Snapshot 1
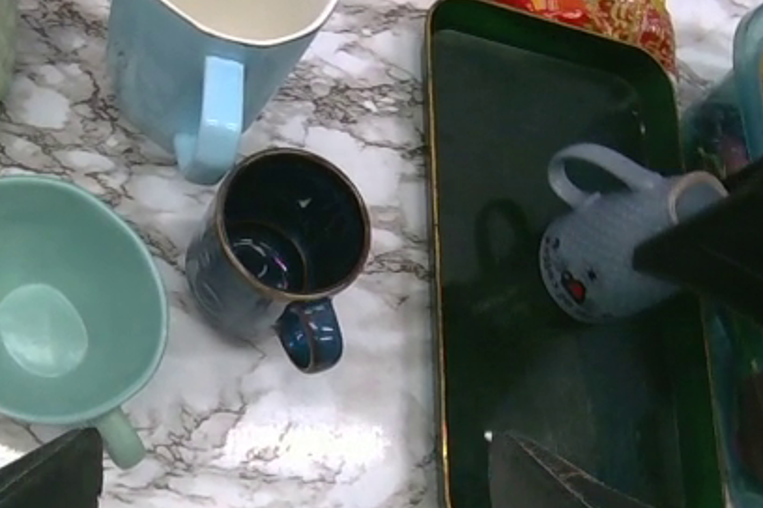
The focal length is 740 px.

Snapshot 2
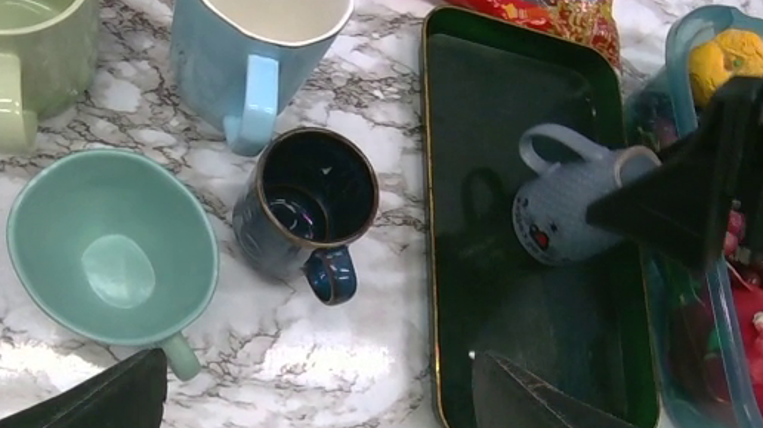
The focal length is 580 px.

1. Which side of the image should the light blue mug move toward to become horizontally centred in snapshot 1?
Right.
